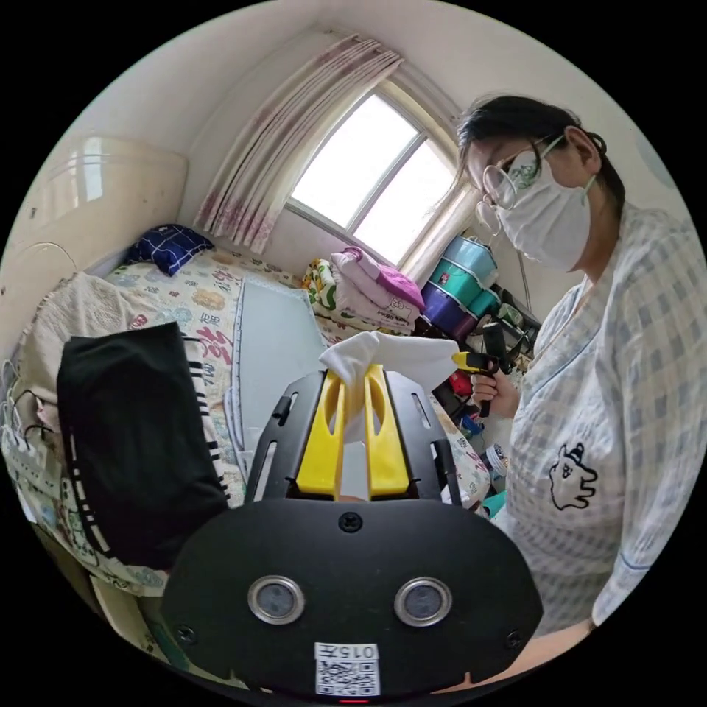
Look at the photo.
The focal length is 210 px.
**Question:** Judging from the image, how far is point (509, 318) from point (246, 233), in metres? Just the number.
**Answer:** 2.96

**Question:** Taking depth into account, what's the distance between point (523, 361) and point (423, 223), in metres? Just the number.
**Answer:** 2.21

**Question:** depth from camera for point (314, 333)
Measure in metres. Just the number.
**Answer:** 1.30

